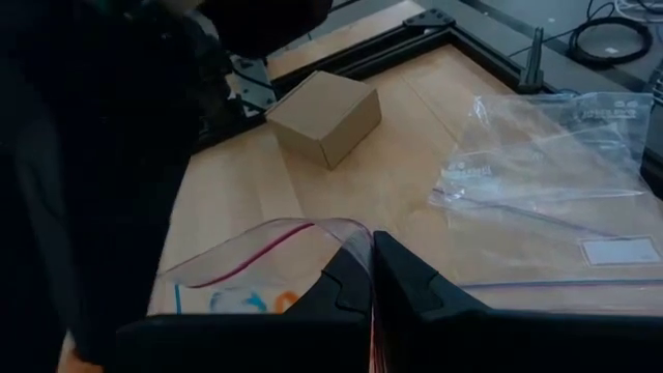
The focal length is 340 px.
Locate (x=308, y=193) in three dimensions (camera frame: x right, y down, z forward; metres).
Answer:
(-0.031, 0.007, 0.403)

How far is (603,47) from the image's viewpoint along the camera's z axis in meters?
1.468

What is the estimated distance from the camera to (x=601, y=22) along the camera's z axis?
5.074 feet

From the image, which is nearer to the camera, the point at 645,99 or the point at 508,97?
the point at 645,99

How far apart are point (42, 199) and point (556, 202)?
1.180 ft

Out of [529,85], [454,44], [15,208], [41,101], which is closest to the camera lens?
[41,101]

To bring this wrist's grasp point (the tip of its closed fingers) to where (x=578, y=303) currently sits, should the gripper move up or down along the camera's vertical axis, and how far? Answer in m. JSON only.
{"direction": "down", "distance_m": 0.071}

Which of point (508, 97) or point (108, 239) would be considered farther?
point (508, 97)

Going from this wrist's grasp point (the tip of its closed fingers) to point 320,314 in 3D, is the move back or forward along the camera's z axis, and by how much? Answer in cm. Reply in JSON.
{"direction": "back", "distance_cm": 5.1}

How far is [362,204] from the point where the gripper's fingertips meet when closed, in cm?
26.3

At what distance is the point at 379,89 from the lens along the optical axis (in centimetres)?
49.3

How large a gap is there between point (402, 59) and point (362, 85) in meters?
0.140

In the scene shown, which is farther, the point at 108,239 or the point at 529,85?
the point at 529,85

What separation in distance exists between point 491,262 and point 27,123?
0.313 metres

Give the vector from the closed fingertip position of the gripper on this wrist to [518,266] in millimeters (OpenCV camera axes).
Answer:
(147, 49, 177)

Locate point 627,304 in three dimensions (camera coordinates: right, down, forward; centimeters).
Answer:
(21.9, 8.7, 24.9)

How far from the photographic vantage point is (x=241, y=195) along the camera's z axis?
0.430 meters

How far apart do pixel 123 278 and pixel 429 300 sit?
0.076 metres

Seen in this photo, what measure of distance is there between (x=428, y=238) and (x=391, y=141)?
0.475 feet

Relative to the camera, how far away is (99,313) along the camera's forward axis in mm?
80

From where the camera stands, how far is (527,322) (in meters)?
0.035

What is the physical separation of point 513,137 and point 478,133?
0.123 ft

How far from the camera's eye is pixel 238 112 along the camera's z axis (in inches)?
19.97

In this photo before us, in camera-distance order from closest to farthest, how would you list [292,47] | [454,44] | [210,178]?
[210,178], [454,44], [292,47]

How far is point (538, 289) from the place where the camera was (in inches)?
10.69

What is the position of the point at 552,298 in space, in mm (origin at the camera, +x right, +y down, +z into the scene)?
(173, 88, 264)

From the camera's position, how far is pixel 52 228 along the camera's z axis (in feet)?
0.254
